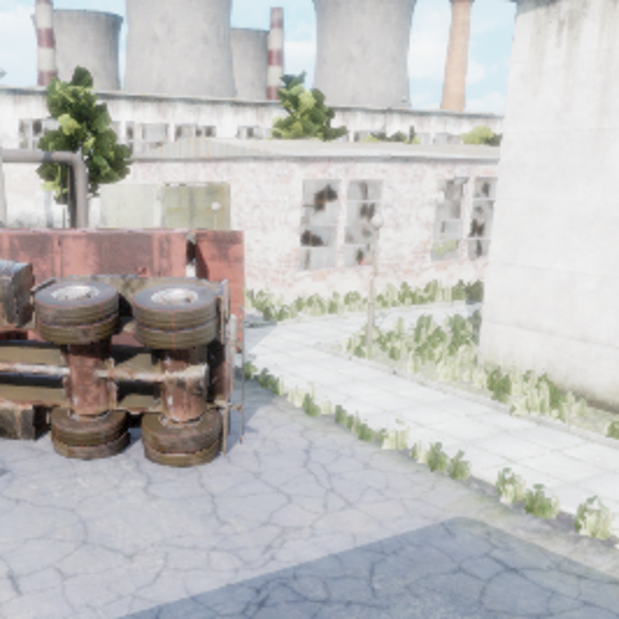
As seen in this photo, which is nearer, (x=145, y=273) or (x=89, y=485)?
(x=89, y=485)

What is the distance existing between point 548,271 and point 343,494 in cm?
788

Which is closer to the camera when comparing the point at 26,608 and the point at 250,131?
the point at 26,608

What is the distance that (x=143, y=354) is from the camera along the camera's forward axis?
12.2 meters

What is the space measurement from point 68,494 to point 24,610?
9.77 ft

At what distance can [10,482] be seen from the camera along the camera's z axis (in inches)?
411

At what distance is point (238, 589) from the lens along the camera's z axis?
803cm

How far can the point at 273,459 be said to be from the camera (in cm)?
1199

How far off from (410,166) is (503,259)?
1236 centimetres

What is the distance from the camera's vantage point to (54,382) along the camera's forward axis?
41.6ft

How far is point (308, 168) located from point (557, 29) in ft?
36.9

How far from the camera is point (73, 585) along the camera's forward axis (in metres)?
7.84

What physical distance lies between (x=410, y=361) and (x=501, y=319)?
7.13 feet

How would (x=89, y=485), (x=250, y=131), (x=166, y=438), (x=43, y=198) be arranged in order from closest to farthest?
(x=89, y=485)
(x=166, y=438)
(x=43, y=198)
(x=250, y=131)

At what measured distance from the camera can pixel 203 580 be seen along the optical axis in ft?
26.8

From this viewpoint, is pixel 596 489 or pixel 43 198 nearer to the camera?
pixel 596 489

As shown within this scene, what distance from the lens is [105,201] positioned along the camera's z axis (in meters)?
32.1

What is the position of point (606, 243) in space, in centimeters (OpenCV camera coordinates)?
(549, -115, 1541)

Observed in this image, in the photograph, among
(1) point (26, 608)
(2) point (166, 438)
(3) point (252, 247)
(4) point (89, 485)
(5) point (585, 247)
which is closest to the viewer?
(1) point (26, 608)

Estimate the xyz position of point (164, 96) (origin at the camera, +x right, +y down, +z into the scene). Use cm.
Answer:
(-1148, -1601, 5790)

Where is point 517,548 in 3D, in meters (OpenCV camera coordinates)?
(2.54, 3.03, 9.53)

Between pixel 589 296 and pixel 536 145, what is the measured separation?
130 inches

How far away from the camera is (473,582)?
8597mm
